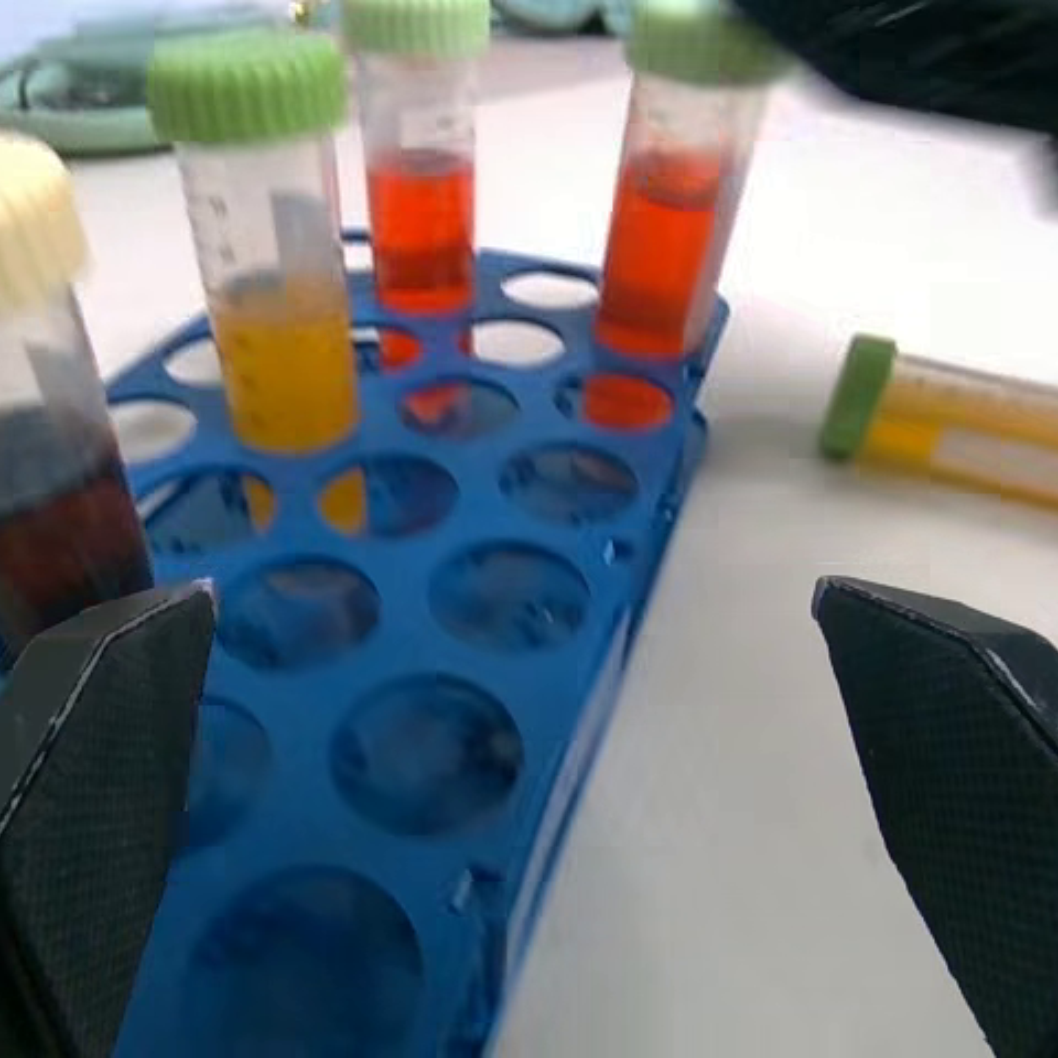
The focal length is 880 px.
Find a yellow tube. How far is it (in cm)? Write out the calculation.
Position in the image: (999, 433)
Opposite edges: (978, 491), (1005, 378)
Span in the image = sqrt((1005 - 978)^2 + (491 - 378)^2) = 116 px
True span ≈ 3.2 cm
Depth = focal length * true span / span in the image = 880 * 3.2 / 116 = 24.3 cm
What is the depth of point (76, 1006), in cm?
6.3
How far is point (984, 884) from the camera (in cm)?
7.1
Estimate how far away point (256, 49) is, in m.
0.144
